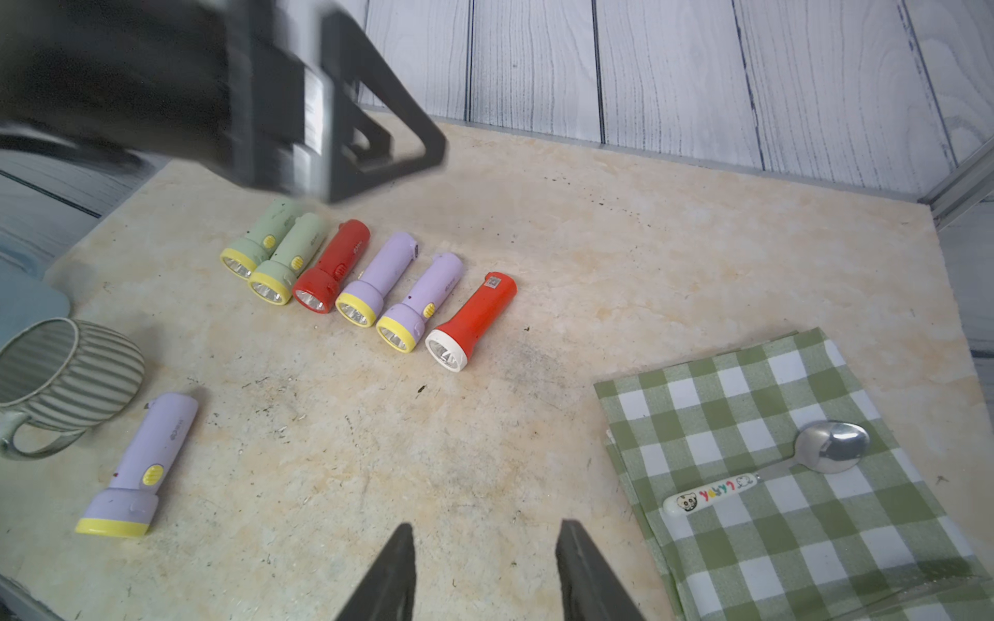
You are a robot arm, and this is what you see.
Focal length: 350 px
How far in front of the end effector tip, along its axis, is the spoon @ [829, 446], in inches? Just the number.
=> 5.9
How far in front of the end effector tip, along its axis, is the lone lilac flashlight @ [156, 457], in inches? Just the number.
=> 6.9
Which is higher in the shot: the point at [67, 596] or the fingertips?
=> the fingertips
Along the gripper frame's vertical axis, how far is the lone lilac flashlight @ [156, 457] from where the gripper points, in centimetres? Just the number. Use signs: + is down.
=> 15.3
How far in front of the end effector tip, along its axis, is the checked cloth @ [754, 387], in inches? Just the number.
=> 7.9
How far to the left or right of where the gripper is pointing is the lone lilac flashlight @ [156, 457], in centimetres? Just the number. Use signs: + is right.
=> -31.4
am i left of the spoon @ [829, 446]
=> yes
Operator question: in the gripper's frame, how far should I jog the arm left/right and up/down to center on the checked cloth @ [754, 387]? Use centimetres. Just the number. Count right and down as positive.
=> 23.6, 9.5
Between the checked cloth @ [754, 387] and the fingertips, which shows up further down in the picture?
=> the fingertips
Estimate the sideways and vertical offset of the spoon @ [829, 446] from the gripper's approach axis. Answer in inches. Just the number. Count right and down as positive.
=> 10.6, 4.4
